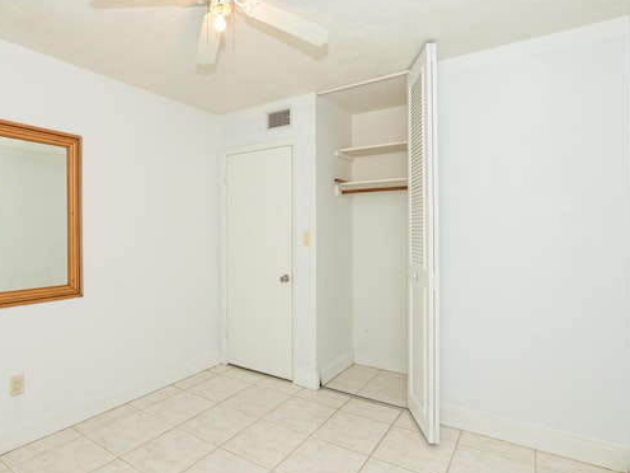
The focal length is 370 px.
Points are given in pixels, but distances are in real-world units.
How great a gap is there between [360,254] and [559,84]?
6.70ft

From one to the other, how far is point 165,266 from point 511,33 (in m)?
2.94

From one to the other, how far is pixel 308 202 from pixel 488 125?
1412mm

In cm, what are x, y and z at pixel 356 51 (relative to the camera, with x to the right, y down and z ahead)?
(26, -119, 241)

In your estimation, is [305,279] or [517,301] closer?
[517,301]

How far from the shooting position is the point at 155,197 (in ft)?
9.85

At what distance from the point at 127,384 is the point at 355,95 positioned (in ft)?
9.76

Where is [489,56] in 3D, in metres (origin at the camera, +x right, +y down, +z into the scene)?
(1.09, -1.14, 2.44)

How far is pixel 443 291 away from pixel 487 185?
745mm

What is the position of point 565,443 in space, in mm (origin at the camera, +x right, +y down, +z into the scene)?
(1427, 1183, 2264)

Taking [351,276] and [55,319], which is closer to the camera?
[55,319]

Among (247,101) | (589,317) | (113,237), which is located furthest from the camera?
(247,101)

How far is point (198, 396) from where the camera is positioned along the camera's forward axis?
2920mm

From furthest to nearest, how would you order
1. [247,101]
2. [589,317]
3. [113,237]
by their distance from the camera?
[247,101]
[113,237]
[589,317]

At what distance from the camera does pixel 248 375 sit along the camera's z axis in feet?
11.0

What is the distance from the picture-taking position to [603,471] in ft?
7.06

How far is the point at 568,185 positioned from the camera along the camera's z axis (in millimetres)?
2254

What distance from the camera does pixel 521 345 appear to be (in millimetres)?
2370

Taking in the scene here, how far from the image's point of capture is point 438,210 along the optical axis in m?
2.40

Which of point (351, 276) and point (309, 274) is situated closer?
point (309, 274)

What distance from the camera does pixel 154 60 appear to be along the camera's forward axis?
2.40 metres

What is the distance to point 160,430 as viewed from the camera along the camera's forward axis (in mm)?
2411

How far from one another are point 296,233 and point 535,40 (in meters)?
2.06
